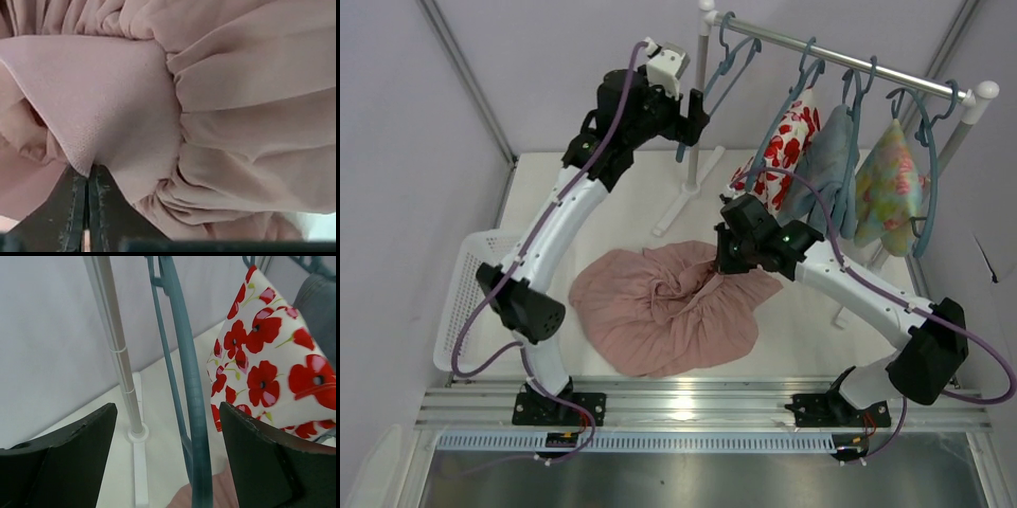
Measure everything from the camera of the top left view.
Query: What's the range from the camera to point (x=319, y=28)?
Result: I'd estimate 0.219 m.
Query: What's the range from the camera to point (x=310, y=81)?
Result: I'd estimate 0.222 m.
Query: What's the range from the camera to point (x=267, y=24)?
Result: I'd estimate 0.215 m.
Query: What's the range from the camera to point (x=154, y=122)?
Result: I'd estimate 0.205 m.
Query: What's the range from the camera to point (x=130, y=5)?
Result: I'd estimate 0.225 m.
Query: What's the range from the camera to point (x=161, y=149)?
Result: I'd estimate 0.215 m.
